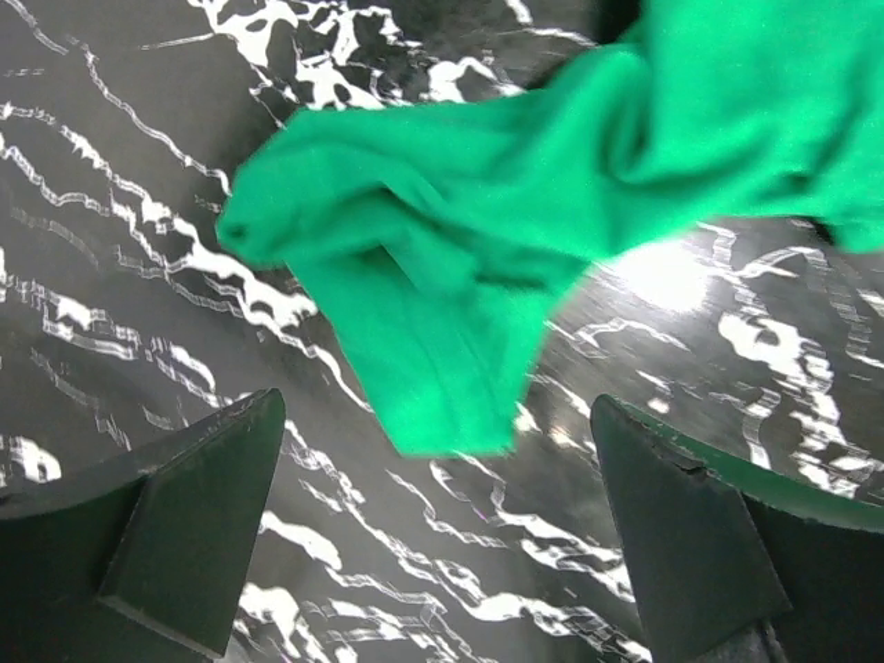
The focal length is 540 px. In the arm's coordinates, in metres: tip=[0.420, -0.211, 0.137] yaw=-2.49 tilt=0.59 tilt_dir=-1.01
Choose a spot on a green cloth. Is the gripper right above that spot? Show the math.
Green cloth: pixel (437, 227)
Going straight down, the gripper lands at: (427, 329)
Gap right in the picture: about 0.002 m
Gap up in the picture: about 0.044 m
Picture right, in the arm's axes = (cos(yaw), sin(yaw)) = (cos(-2.49), sin(-2.49)) = (-0.795, -0.606)
Picture up, in the arm's axes = (-sin(yaw), cos(yaw)) = (0.606, -0.795)
Move = gap right * picture right + gap up * picture up = 0.002 * (-0.795, -0.606) + 0.044 * (0.606, -0.795) = (0.025, -0.036) m
Goal = tip + move = (0.420, -0.211) + (0.025, -0.036) = (0.445, -0.247) m
Length of the move = sqrt(0.025^2 + (-0.036)^2) = 0.044 m
Lined up (within 0.02 m)? 0.044 >= 0.02, so no
